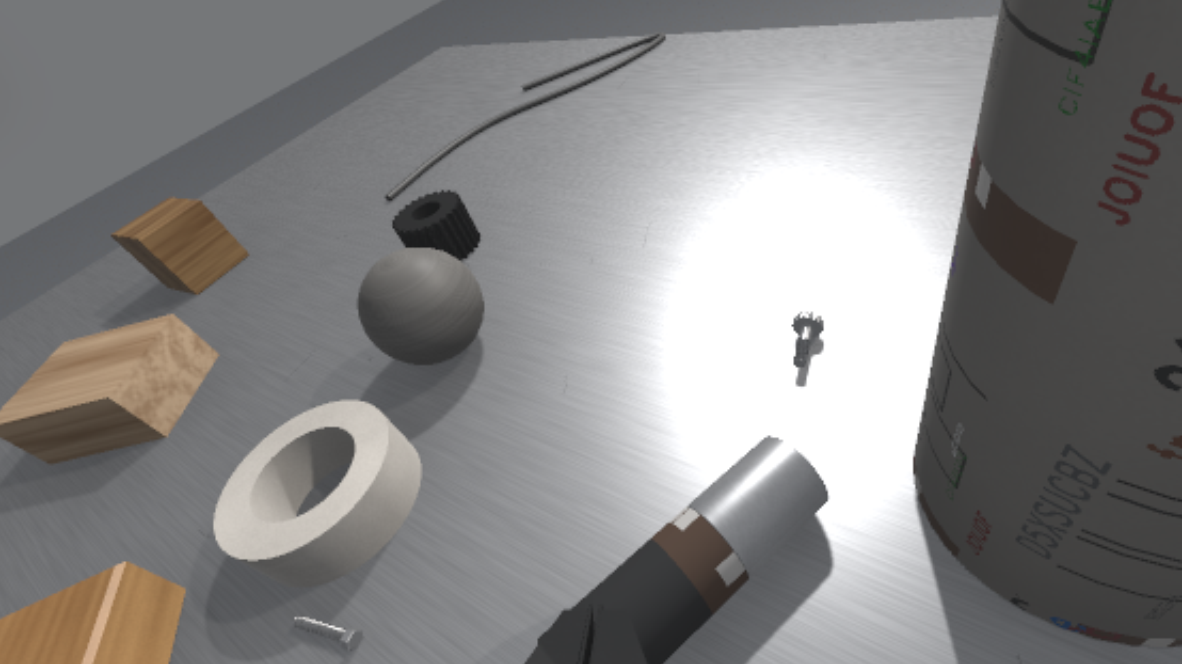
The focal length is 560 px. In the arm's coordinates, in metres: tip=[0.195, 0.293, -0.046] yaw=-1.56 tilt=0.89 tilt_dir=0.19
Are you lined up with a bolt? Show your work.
Bolt: at (329, 630)
Where the gripper would land, going straight down: (622, 659)
Offset right in the image ≈ -0.083 m
Offset up in the image ≈ 0.016 m
Image right, in the arm's axes = (cos(yaw), sin(yaw)) = (cos(-1.56), sin(-1.56)) = (0.011, -1.000)
Image up, in the arm's axes = (-sin(yaw), cos(yaw)) = (1.000, 0.011)
Move = offset right * image right + offset up * image up = -0.083 * (0.011, -1.000) + 0.016 * (1.000, 0.011) = (0.015, 0.083) m
New position = tip + move = (0.195, 0.293) + (0.015, 0.083) = (0.210, 0.376) m
Length of the move = sqrt(0.015^2 + 0.083^2) = 0.084 m
Lined up (within 0.02 m)? 0.084 >= 0.02, so no
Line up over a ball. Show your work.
Ball: at (421, 306)
Where the gripper would land, going straight down: (622, 659)
Offset right in the image ≈ -0.067 m
Offset up in the image ≈ 0.107 m
Image right, in the arm's axes = (cos(yaw), sin(yaw)) = (cos(-1.56), sin(-1.56)) = (0.011, -1.000)
Image up, in the arm's axes = (-sin(yaw), cos(yaw)) = (1.000, 0.011)
Move = offset right * image right + offset up * image up = -0.067 * (0.011, -1.000) + 0.107 * (1.000, 0.011) = (0.106, 0.068) m
New position = tip + move = (0.195, 0.293) + (0.106, 0.068) = (0.301, 0.361) m
Length of the move = sqrt(0.106^2 + 0.068^2) = 0.126 m
Lined up before moving (within 0.02 m)? 0.126 >= 0.02, so no
